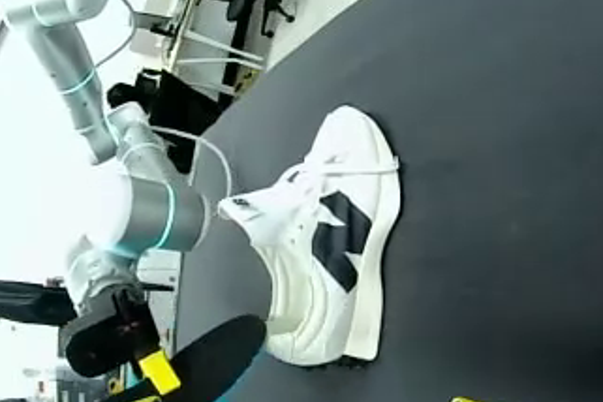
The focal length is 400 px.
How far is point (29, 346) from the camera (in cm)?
266.8
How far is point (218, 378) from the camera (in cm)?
34.3
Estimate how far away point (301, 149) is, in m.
0.609
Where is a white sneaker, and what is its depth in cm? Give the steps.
Pixel: (318, 228)
Opposite edges: (301, 164), (369, 360)
Size in pixels = √((369 - 301)² + (360 - 164)²) = 207 px
Physical size ≈ 21.6 cm
Distance from the camera = focal length · physical size / size in pixels = 400 · 21.6 / 207 = 41.7 cm
